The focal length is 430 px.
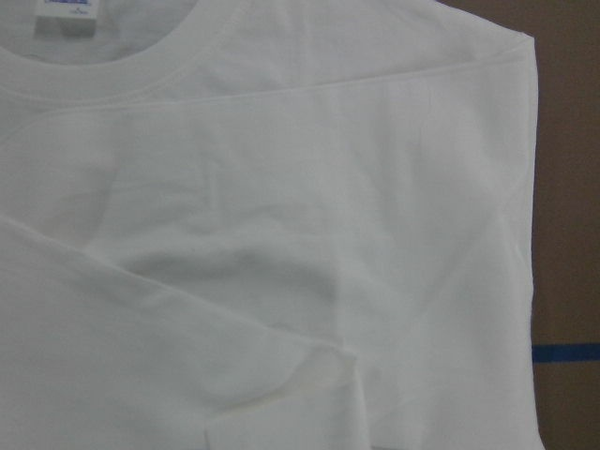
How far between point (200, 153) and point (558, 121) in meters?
0.220

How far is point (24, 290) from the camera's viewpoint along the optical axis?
204 mm

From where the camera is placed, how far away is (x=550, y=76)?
0.908ft

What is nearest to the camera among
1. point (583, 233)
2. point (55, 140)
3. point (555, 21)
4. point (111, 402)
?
point (111, 402)

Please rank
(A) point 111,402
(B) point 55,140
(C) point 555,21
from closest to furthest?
(A) point 111,402 < (B) point 55,140 < (C) point 555,21

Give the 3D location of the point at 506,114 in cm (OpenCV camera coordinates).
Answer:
(11.1, -5.9, 23.3)

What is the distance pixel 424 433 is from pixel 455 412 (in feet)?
0.062

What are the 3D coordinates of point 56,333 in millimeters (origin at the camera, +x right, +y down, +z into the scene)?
(-114, 51, 202)

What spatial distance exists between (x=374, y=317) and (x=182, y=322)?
98mm

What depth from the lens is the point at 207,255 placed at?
221mm

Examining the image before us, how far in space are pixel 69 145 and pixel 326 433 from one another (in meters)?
0.193

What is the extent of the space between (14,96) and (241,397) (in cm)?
19.2

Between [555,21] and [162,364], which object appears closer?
[162,364]

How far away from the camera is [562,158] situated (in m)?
0.267

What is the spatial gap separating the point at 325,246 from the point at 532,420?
13.5 centimetres

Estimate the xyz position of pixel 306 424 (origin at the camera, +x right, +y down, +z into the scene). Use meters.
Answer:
(0.002, 0.097, 0.209)

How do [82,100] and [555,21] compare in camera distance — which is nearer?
[82,100]

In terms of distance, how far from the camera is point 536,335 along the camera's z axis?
24.4 cm

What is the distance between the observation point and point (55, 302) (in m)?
0.205

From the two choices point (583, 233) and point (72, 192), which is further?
point (583, 233)

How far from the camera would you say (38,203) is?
0.701 ft

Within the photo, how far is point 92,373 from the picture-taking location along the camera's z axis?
0.660 ft

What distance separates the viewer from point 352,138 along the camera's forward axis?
0.242m
